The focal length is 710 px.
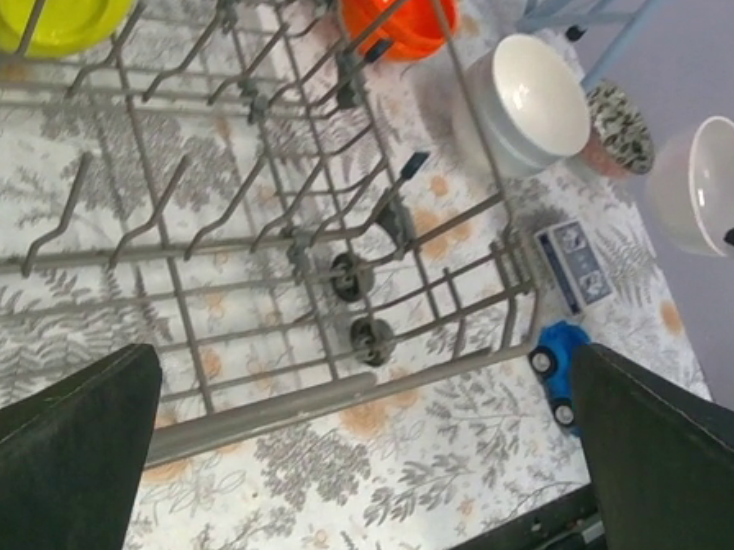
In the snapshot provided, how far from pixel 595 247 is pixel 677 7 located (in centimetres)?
31.6

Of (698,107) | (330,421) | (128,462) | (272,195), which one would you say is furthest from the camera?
(698,107)

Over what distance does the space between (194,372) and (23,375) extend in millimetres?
93

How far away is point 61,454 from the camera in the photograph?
4.03 inches

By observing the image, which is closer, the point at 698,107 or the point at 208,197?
the point at 208,197

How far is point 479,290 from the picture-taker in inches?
23.84

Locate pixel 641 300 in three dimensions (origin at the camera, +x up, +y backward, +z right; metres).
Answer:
(-0.028, -0.766, 0.301)

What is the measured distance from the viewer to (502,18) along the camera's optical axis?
80.1 centimetres

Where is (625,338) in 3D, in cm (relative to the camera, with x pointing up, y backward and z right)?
(-6.5, -72.1, 26.6)

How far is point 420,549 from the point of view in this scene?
475mm

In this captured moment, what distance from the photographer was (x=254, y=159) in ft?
1.660

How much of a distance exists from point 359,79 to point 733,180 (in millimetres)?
333

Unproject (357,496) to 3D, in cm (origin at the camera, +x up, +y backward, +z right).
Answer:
(-14.4, -45.9, -0.6)

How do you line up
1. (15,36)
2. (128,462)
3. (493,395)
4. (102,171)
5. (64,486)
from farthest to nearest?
(493,395), (102,171), (15,36), (128,462), (64,486)

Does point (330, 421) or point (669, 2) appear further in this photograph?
point (669, 2)

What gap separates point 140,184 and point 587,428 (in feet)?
1.207

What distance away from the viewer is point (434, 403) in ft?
1.736

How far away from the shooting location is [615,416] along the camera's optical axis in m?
0.122

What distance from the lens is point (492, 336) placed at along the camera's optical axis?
1.958 ft

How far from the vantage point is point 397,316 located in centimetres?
53.9

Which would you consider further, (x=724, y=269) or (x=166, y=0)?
(x=724, y=269)

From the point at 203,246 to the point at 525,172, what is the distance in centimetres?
30.8

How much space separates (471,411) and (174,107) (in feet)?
1.029
